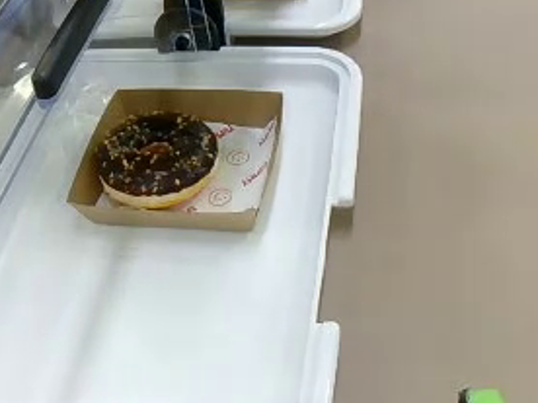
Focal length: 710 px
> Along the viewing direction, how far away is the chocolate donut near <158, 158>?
20.6 inches
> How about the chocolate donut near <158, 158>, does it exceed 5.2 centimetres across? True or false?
True
